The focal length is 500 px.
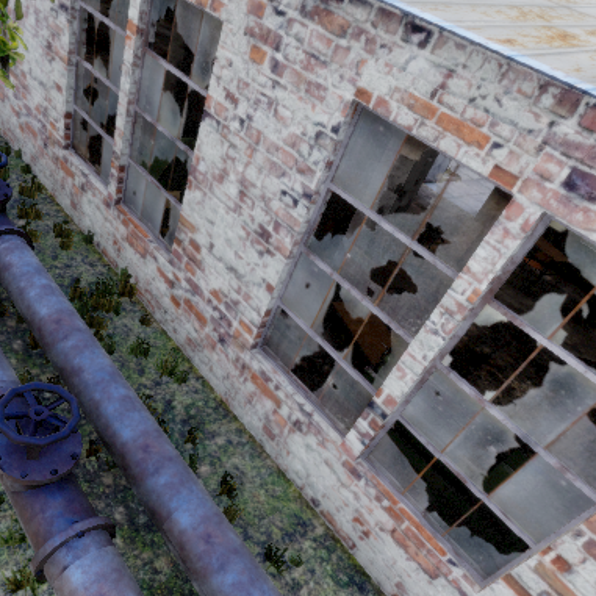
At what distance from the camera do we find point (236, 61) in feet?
19.3

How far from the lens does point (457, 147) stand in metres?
4.40

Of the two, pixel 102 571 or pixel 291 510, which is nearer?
pixel 102 571

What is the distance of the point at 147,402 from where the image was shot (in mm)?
6625

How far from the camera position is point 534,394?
10207 mm

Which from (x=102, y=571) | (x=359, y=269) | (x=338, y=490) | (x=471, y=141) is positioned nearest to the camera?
(x=102, y=571)

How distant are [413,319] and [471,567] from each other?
228 inches

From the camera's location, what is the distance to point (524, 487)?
18.5 feet

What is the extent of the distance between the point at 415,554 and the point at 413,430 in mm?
1395

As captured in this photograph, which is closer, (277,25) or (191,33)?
(277,25)

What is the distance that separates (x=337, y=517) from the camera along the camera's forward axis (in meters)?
6.00

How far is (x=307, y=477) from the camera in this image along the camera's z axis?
20.5 feet

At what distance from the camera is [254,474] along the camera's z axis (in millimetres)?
6329

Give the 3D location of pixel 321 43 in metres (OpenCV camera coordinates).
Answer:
(0.16, -2.31, 5.10)

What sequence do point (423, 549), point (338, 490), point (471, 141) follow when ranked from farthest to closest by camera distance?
1. point (338, 490)
2. point (423, 549)
3. point (471, 141)

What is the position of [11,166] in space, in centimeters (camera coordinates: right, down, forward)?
(-609, -275, 1033)

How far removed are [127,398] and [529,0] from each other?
587 centimetres

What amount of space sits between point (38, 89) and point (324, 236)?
6.78m

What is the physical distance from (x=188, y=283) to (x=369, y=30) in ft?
12.8

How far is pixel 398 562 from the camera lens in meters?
5.46

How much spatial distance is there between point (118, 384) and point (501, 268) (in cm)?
375

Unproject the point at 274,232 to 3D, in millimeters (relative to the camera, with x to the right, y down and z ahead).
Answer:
(-310, -712, 5915)
